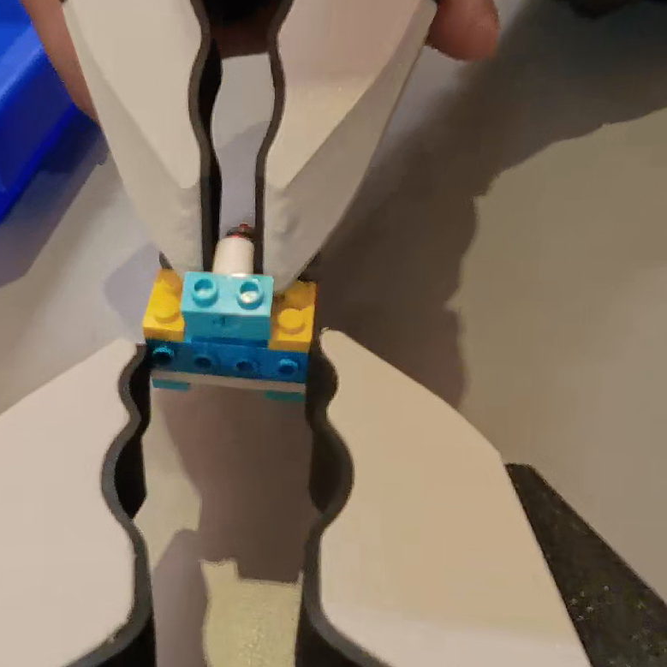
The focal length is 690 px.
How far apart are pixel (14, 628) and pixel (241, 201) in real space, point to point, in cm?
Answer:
21.6 centimetres
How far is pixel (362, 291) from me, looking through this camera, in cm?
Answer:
23.9 centimetres
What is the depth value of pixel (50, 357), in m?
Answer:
0.214 metres
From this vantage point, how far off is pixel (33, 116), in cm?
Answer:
23.4 centimetres
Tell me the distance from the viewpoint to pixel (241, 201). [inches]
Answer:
10.4 inches
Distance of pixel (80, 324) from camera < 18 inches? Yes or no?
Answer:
yes
